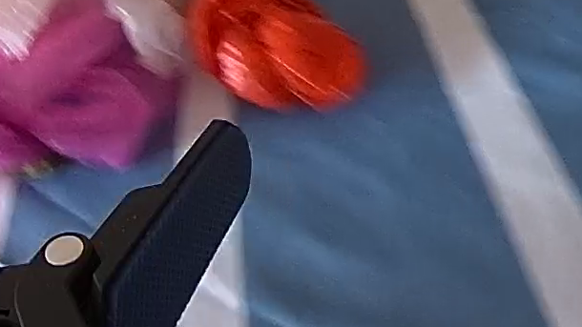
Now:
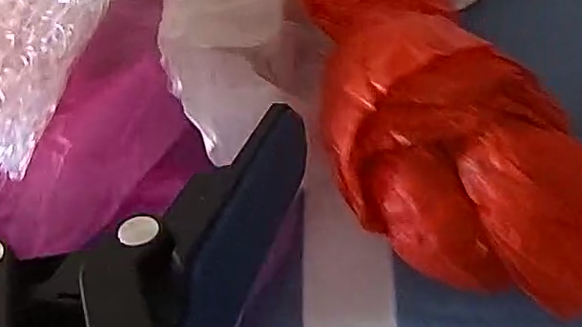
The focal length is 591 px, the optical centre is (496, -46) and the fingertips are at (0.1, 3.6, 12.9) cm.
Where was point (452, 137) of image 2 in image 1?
[252, 14]
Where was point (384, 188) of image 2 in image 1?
[219, 46]
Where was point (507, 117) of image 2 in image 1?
[281, 5]
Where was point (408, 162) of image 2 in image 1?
[232, 30]
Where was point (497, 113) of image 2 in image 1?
[276, 3]
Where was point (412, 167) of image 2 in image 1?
[233, 32]
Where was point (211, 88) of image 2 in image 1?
[132, 7]
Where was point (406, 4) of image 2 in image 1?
out of view
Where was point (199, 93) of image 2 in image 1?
[126, 10]
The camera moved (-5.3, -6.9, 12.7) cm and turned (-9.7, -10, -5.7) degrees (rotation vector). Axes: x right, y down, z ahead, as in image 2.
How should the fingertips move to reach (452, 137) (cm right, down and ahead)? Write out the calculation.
In image 1: (252, 14)
Lens distortion: significant, but it mostly cancels in the depth
Without the rotation = (252, 14) rotated by (9.7, 10, 5.7) degrees = (366, -105)
Disparity in y = -105 - 137 = -242 px
Pixels from centre = -105 - (-46) = -59 px
Depth = (focal length * move down - pixels from centre * move ahead) / disparity = (591 * (-6.9) - (-59) * 12.7) / (-242) = (-4077.9 - (-749.3)) / (-242) = -3328.6 / (-242) = 13.8 cm
Right of the camera = (x - centre x) * depth / focal length = (452 - 496) * 13.8 / 591 = -1.0 cm
Down from the camera = (y - centre y) * depth / focal length = (137 - (-46)) * 13.8 / 591 = 4.3 cm
Offset = (right, down, depth) - fingertips = (-1.0, 4.3, 13.8) - (0.1, 3.6, 12.9) = (-1.1, 0.7, 0.9) cm
Would the fingertips close on that exact spot? maybe
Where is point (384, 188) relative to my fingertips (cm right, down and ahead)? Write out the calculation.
In image 1: (219, 46)
Lens distortion: significant, but it mostly cancels in the depth
Without the rotation = (219, 46) rotated by (9.7, 10, 5.7) degrees = (336, -78)
Disparity in y = -78 - 188 = -266 px
Pixels from centre = -78 - (-46) = -32 px
Depth = (focal length * move down - pixels from centre * move ahead) / disparity = (591 * (-6.9) - (-32) * 12.7) / (-266) = (-4077.9 - (-406.4)) / (-266) = -3671.5 / (-266) = 13.8 cm
Right of the camera ≈ -2.8 cm
Down from the camera ≈ 5.9 cm
Offset = (right, down, depth) - fingertips = (-2.8, 5.9, 13.8) - (0.1, 3.6, 12.9) = (-2.9, 2.3, 0.9) cm
Would the fingertips close on that exact spot? no
